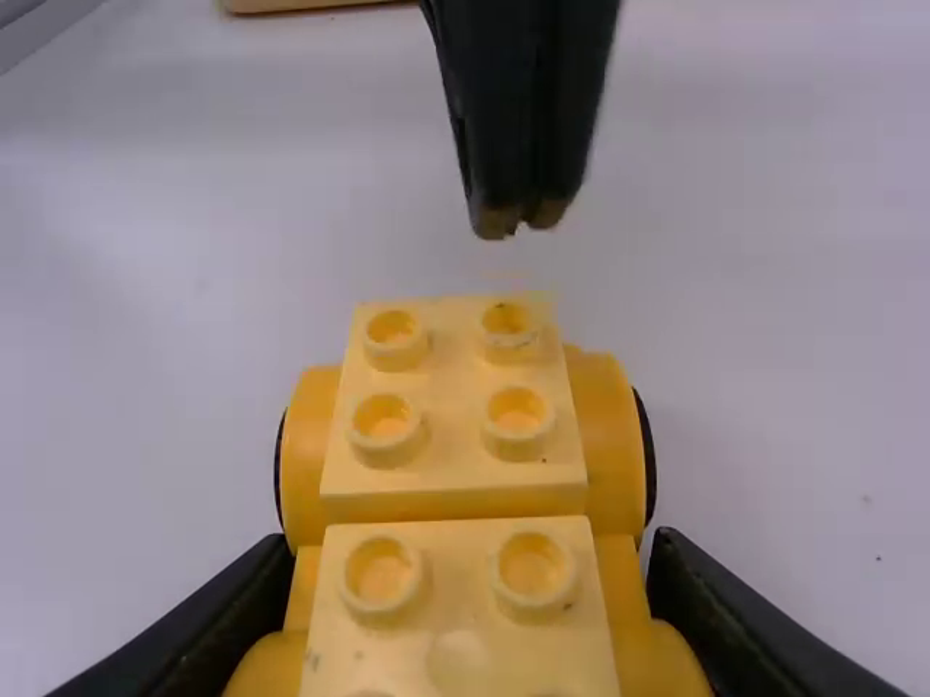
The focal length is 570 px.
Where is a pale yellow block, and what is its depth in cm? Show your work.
Position in the image: (417, 617)
Opposite edges: (314, 606), (603, 606)
Size in the image = 603 - 314 = 289 px
True size: about 3.1 cm
Distance from the camera = focal length * true size / size in the image = 570 * 3.1 / 289 = 6.1 cm
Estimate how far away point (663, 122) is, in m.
0.213
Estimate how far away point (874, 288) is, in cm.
14.5
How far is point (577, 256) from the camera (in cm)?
16.3
